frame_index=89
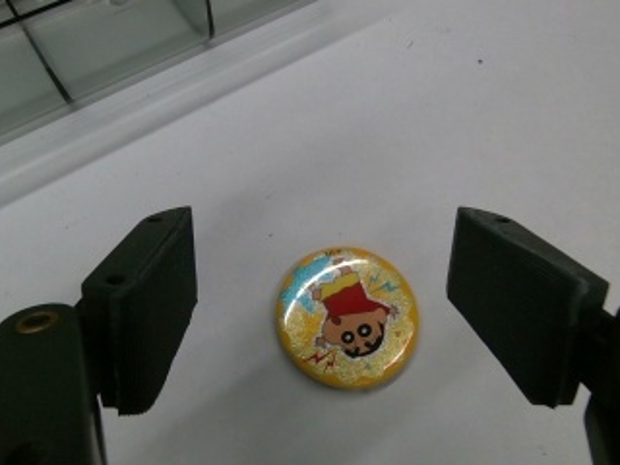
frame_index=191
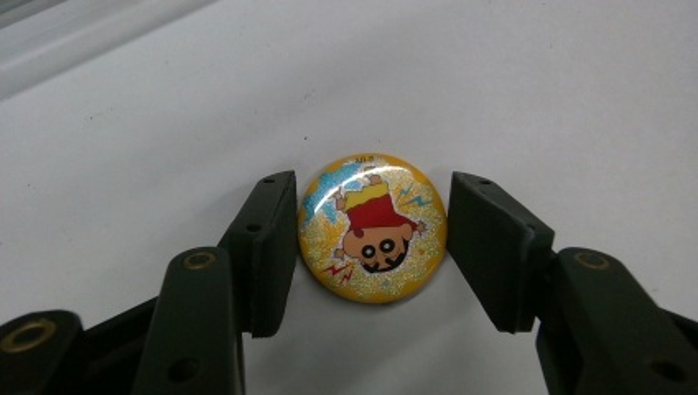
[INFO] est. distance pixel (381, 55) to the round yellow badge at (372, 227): 6 cm
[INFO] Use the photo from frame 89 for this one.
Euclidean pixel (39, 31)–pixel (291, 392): 17 cm
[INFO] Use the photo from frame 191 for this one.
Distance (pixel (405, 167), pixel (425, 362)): 6 cm
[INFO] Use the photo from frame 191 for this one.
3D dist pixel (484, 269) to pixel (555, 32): 9 cm
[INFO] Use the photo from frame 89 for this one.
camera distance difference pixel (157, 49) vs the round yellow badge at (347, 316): 3 cm
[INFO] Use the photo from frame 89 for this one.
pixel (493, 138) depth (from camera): 16 cm
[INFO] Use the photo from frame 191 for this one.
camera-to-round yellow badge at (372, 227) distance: 10 cm
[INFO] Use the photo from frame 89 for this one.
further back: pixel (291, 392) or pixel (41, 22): pixel (41, 22)
